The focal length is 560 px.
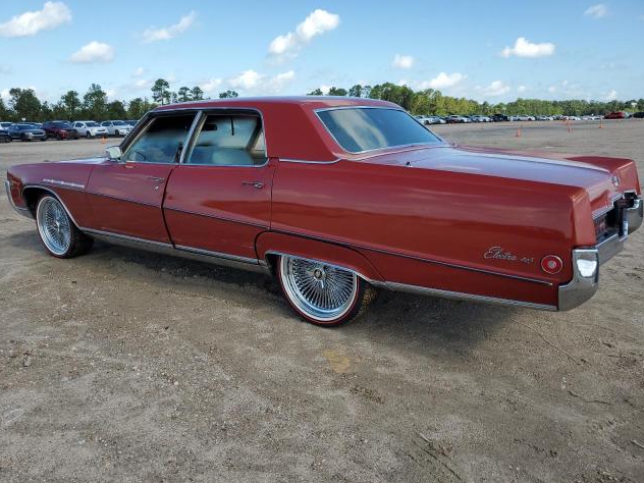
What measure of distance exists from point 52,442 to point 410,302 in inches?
101

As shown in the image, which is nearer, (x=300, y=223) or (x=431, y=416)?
(x=431, y=416)

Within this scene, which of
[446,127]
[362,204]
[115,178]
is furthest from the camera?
[446,127]

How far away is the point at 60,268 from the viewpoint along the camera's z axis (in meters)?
5.26

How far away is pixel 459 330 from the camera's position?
3720 mm

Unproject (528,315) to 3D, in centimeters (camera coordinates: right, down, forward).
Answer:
(145, 52, 395)

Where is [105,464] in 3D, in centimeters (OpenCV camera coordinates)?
(-92, 94, 238)

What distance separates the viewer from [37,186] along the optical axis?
18.1 ft

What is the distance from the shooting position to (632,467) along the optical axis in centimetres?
232

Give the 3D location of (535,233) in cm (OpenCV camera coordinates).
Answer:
(104, -4, 273)

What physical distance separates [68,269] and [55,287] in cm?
55

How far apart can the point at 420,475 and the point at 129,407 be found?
1.48m

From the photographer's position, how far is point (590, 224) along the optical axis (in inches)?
108

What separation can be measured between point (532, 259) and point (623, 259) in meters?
3.02

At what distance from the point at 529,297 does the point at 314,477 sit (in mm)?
1391

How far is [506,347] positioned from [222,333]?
182 centimetres

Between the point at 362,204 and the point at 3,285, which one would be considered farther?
the point at 3,285

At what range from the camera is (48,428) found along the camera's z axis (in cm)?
265

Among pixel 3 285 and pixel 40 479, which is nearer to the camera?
pixel 40 479

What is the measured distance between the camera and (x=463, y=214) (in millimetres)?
2903

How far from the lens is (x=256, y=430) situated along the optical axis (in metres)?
2.62

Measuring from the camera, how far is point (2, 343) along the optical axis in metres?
3.59

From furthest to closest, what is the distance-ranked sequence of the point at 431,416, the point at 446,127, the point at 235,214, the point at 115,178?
the point at 446,127 → the point at 115,178 → the point at 235,214 → the point at 431,416
